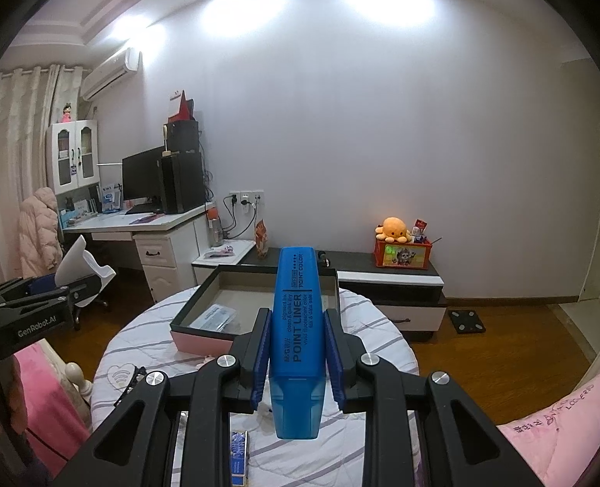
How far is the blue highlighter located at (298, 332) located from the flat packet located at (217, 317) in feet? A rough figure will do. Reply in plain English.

1 foot

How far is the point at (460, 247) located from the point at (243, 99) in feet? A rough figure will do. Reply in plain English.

6 feet

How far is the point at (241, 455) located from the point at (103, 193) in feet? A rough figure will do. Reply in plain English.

8 feet

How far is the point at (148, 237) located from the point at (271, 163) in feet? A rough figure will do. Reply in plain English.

3 feet

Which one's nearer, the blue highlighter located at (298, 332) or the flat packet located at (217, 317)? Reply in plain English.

The blue highlighter is nearer the lens.

